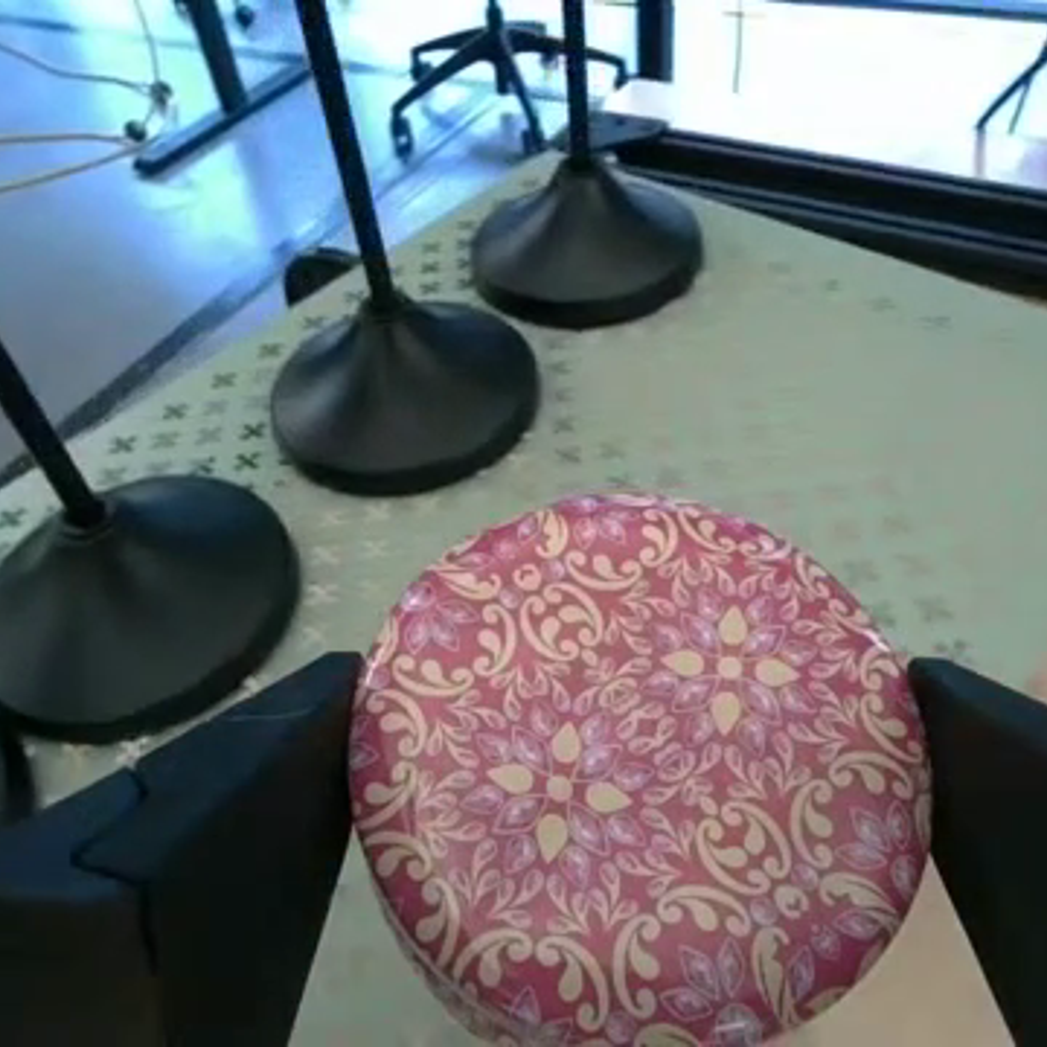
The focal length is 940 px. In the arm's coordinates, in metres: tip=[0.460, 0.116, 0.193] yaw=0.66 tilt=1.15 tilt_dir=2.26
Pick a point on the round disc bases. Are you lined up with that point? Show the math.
Round disc bases: pixel (135, 594)
Going straight down, the gripper lands at: (630, 697)
Gap right in the image ≈ -0.092 m
Gap up in the image ≈ 0.056 m
Image right, in the arm's axes = (cos(yaw), sin(yaw)) = (cos(0.66), sin(0.66)) = (0.790, 0.613)
Image up, in the arm's axes = (-sin(yaw), cos(yaw)) = (-0.613, 0.790)
Move = gap right × image right + gap up × image up = -0.092 × (0.790, 0.613) + 0.056 × (-0.613, 0.790) = (-0.107, -0.012) m
Goal = tip + move = (0.460, 0.116) + (-0.107, -0.012) = (0.353, 0.104) m
Length of the move = √((-0.107)² + (-0.012)²) = 0.108 m
Lined up (within 0.02 m)? 0.108 ≥ 0.02, so no
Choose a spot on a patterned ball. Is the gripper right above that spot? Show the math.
Patterned ball: pixel (629, 740)
Going straight down, the gripper lands at: (630, 697)
Gap right in the image ≈ -0.001 m
Gap up in the image ≈ -0.011 m
Image right, in the arm's axes = (cos(yaw), sin(yaw)) = (cos(0.66), sin(0.66)) = (0.790, 0.613)
Image up, in the arm's axes = (-sin(yaw), cos(yaw)) = (-0.613, 0.790)
Move = gap right × image right + gap up × image up = -0.001 × (0.790, 0.613) + (-0.011) × (-0.613, 0.790) = (0.006, -0.009) m
Goal = tip + move = (0.460, 0.116) + (0.006, -0.009) = (0.466, 0.107) m
Length of the move = √(0.006² + (-0.009)²) = 0.011 m
Lined up (within 0.02 m)? 0.011 < 0.02, so yes
